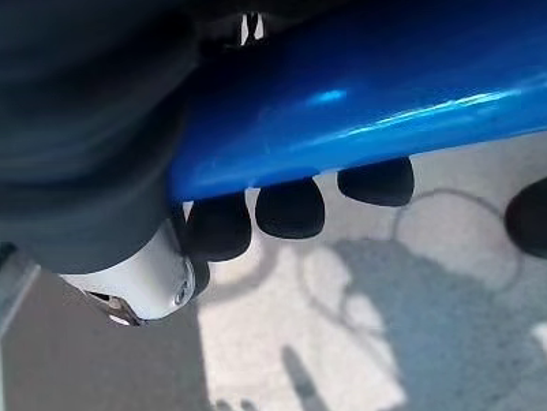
- Say the depth of the spot at 117,17. I need it in cm.
- The photo places the spot at 117,17 at a depth of 5.2 centimetres.
- Tell me if the spot at 431,201 is beyond 20 centimetres from the camera.
- yes
- How far does the spot at 416,302 lie from the point of view of this shot in cm?
- In this image, the depth of the spot at 416,302 is roughly 40.2 centimetres.
- Camera distance of the spot at 315,276 in cm?
- The photo places the spot at 315,276 at a depth of 41.9 centimetres.
